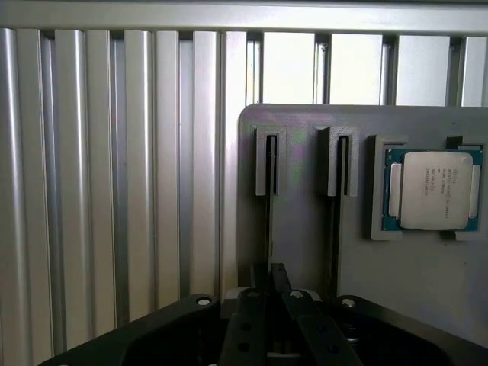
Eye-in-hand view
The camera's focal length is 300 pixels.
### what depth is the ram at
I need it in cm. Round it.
17 cm

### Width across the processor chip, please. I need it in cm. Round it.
4 cm

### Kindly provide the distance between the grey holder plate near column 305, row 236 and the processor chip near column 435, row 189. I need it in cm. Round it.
7 cm

